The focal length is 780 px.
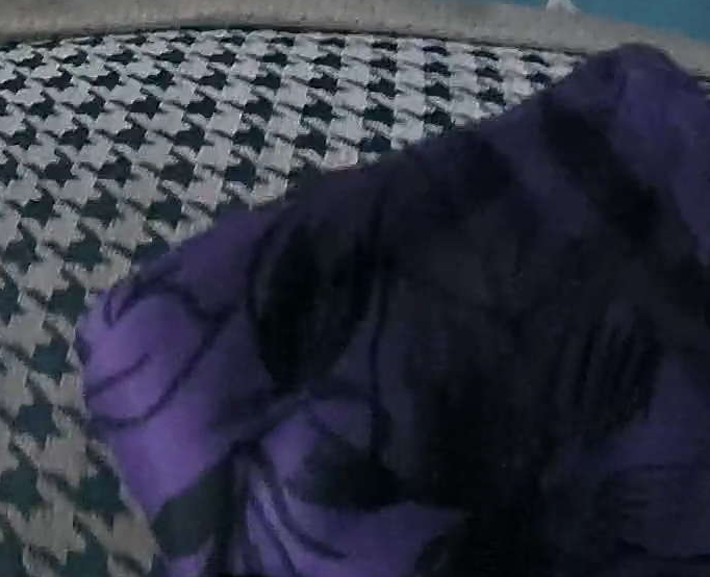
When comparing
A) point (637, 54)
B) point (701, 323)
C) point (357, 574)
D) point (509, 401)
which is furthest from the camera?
point (637, 54)

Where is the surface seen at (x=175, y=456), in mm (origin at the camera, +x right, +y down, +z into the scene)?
(-36, 31, 146)

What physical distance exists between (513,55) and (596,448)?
265mm

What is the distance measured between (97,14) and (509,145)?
0.855ft

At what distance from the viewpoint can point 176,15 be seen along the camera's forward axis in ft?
1.212

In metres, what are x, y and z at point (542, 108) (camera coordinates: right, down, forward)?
(0.054, -0.055, 0.224)

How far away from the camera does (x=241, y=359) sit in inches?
5.94

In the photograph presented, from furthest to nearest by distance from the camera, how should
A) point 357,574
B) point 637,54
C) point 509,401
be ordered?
point 637,54 → point 509,401 → point 357,574

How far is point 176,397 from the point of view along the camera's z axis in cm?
14.9

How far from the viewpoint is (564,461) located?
0.490ft

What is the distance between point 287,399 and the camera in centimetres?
14.8

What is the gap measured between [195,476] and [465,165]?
0.338ft

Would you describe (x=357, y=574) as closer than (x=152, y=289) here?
Yes

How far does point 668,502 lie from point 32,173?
10.08 inches

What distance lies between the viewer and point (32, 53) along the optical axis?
0.357 meters

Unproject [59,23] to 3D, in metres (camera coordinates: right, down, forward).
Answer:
(-0.155, -0.139, 0.366)

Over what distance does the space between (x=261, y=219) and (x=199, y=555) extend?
7.1cm

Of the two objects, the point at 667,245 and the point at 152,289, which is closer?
the point at 152,289

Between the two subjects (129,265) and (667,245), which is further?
(129,265)

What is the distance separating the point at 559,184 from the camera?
204mm

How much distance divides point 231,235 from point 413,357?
0.047 metres

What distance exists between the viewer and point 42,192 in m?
0.280

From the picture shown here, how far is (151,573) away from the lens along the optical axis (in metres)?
0.183
